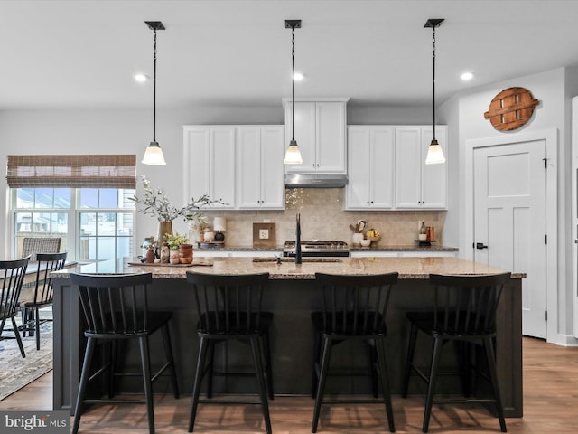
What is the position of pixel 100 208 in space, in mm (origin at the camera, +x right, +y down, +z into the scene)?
(-2491, -114, 5391)

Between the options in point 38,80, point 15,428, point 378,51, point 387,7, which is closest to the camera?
point 15,428

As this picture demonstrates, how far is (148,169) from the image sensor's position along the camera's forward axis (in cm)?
529

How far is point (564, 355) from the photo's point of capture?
356 centimetres

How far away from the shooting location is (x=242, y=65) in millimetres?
3834

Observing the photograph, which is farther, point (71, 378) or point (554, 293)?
point (554, 293)

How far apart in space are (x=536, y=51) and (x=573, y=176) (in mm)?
1216

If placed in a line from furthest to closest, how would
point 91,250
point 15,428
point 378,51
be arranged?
point 91,250 → point 378,51 → point 15,428

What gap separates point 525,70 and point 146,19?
136 inches

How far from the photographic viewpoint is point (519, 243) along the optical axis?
4.13 metres

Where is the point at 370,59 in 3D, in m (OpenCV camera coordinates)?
(0.74, -1.43, 3.70)

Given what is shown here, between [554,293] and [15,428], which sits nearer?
[15,428]

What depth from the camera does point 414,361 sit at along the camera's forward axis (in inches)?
107

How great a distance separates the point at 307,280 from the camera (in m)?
2.65

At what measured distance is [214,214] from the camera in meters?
5.22

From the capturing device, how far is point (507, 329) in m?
2.47

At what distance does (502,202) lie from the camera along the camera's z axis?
425cm

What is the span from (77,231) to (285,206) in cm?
279

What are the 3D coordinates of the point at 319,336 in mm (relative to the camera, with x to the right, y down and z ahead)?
(189, 749, 2549)

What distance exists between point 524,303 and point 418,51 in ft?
8.83

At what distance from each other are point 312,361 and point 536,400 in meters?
1.52

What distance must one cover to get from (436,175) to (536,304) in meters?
1.75

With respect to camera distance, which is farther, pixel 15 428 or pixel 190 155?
pixel 190 155
